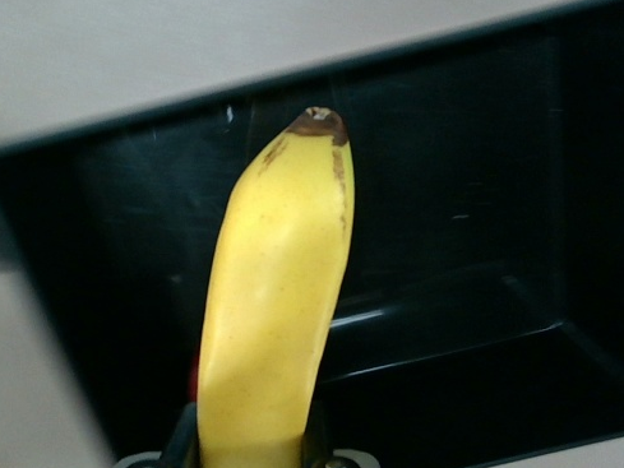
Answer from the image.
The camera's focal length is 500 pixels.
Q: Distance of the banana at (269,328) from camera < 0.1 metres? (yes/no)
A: No.
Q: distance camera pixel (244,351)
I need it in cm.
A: Approx. 13.2 centimetres.
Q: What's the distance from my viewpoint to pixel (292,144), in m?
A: Approx. 0.133 metres.
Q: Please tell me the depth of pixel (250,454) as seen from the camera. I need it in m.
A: Approx. 0.135 metres.
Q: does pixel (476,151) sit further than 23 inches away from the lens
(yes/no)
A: No.
